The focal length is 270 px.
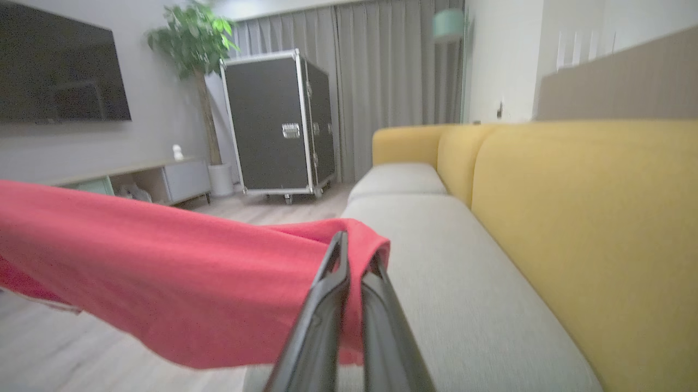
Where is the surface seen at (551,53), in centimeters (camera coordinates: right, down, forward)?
(94.9, -77.1, 121.7)

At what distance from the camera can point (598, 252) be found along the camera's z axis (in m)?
0.43

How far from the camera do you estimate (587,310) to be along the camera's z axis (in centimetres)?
43.9

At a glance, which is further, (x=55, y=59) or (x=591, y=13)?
(x=55, y=59)

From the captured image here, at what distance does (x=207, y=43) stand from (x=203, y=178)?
1.32 meters

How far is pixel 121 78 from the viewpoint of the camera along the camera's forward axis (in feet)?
6.89

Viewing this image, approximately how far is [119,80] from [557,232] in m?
2.97

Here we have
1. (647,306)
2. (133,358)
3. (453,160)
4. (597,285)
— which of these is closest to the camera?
(647,306)

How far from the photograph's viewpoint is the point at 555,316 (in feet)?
1.73

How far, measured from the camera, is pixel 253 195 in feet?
10.17

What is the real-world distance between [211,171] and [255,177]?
73.1 centimetres

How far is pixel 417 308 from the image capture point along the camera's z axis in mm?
493

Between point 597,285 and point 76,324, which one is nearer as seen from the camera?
point 597,285

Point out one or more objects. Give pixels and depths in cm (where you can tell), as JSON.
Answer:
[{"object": "garment", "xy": [163, 283]}, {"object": "grey sofa seat", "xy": [436, 262], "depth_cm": 64.7}]

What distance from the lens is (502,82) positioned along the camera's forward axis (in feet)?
5.64

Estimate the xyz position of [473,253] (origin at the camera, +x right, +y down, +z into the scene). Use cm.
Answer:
(32.2, 9.4, 69.8)

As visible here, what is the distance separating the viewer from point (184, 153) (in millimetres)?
2879

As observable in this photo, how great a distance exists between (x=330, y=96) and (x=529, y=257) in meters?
3.06
